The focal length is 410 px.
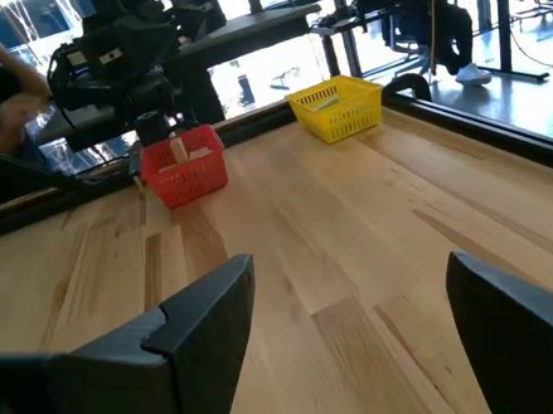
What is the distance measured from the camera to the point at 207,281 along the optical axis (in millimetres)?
90

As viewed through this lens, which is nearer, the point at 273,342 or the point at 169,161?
the point at 273,342

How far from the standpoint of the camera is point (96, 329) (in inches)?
15.54

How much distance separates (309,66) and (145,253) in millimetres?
2947

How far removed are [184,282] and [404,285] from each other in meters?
0.21

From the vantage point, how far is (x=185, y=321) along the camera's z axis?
2.79 inches

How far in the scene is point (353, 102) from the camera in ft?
1.90

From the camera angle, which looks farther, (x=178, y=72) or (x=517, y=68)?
(x=517, y=68)

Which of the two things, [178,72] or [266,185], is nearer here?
[266,185]

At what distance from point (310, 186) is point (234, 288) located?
1.394ft

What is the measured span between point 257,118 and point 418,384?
0.61 metres

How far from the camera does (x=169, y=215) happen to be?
0.56 meters

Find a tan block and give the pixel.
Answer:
(178,152)

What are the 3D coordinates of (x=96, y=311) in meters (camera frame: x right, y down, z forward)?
(-0.175, 0.102, 0.420)

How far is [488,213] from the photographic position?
0.35m

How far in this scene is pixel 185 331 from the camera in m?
0.07

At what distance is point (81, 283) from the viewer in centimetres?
47.7

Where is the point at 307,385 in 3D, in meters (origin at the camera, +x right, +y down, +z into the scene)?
(0.021, 0.115, 0.265)
